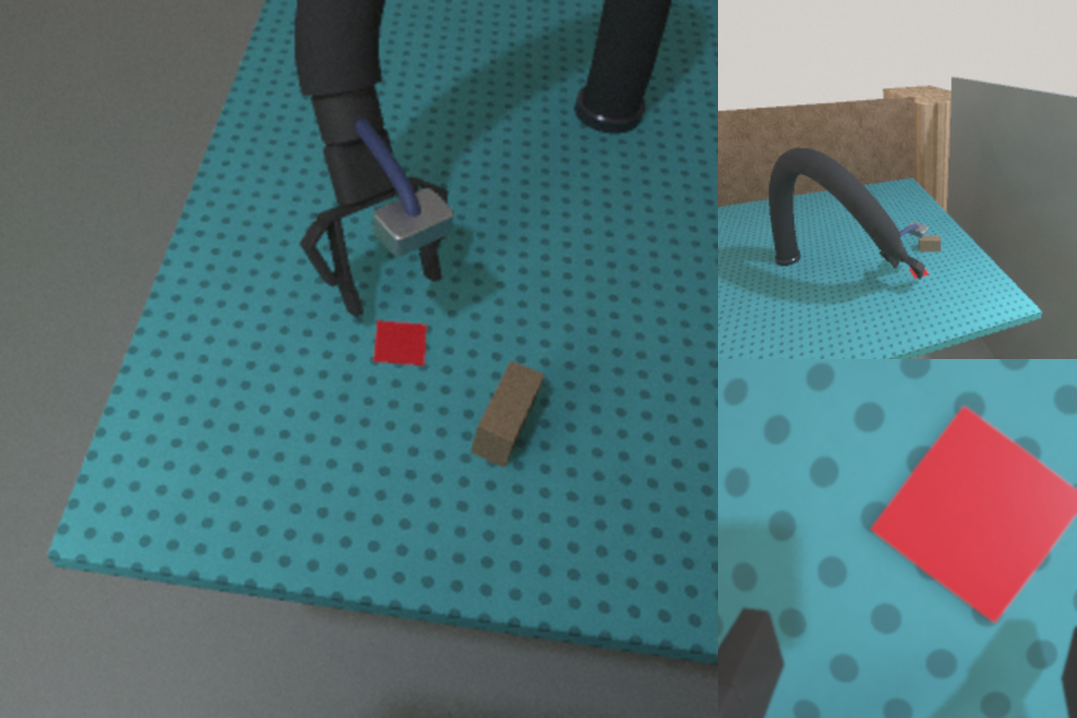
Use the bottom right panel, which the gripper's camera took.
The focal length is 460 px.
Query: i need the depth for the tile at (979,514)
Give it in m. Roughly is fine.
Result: 0.15 meters
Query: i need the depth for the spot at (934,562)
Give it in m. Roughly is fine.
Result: 0.15 meters
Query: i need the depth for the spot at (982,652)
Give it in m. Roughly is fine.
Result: 0.15 meters
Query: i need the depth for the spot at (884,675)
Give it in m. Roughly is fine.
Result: 0.16 meters
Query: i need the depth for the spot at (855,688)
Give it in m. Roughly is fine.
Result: 0.16 meters
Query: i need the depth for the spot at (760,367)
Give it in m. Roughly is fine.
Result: 0.16 meters
